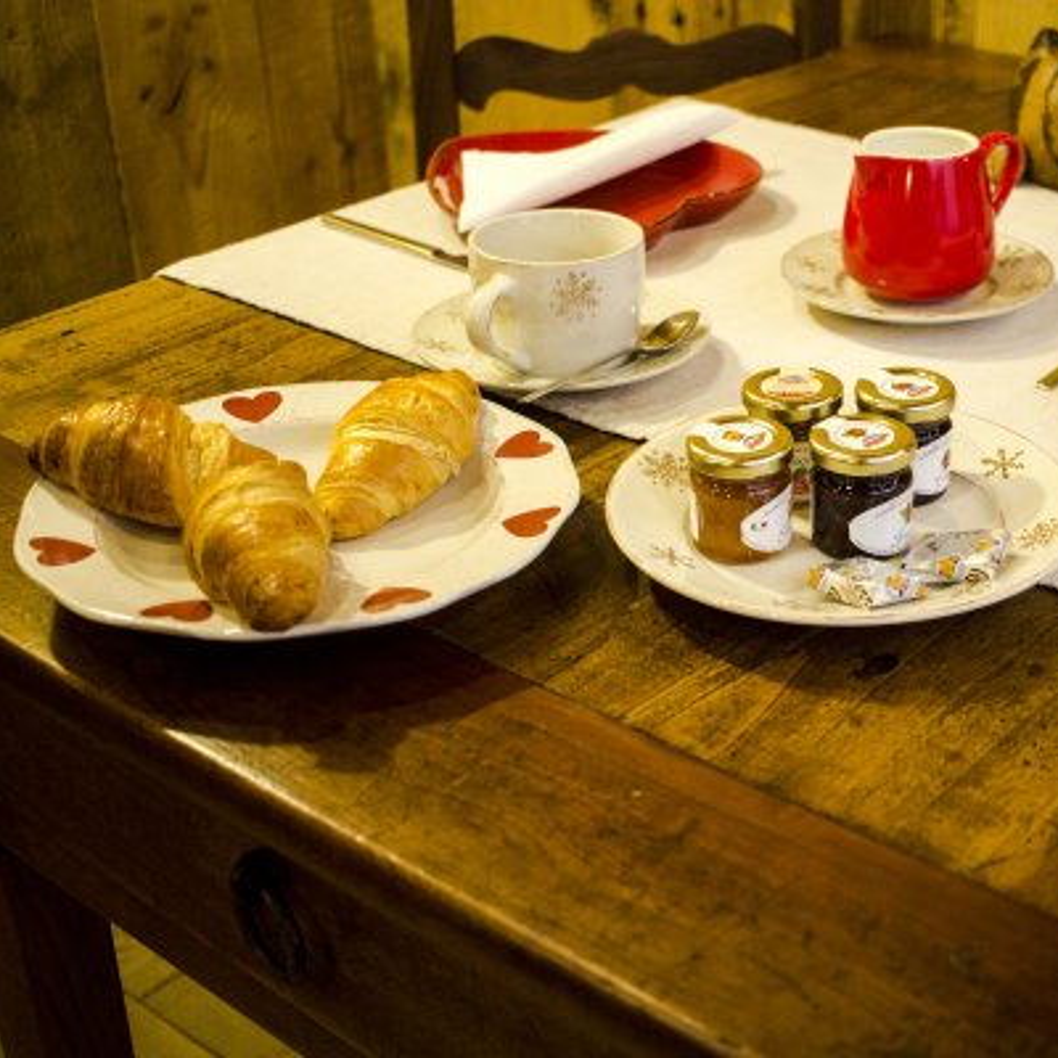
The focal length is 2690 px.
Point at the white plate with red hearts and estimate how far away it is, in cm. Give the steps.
Position in the image: (358, 572)
Opposite edges: (19, 567), (580, 493)
Span in pixels = √((580 - 19)² + (567 - 493)²) = 566 px
True span ≈ 24.1 cm
Distance = focal length × true span / span in pixels = 2690 × 24.1 / 566 = 114.5 cm
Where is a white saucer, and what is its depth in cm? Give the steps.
Position in the image: (509, 379)
Opposite edges: (416, 347), (696, 353)
Span in pixels = √((696 - 416)² + (353 - 347)²) = 280 px
True span ≈ 14.0 cm
Distance = focal length × true span / span in pixels = 2690 × 14.0 / 280 = 134.5 cm
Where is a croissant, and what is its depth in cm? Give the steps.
Position in the image: (136, 456)
Opposite edges: (30, 450), (271, 458)
Span in pixels = √((271 - 30)² + (458 - 450)²) = 241 px
True span ≈ 10.2 cm
Distance = focal length × true span / span in pixels = 2690 × 10.2 / 241 = 113.9 cm
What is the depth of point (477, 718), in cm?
107.2
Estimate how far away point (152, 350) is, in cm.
136.7
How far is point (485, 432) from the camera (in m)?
1.223
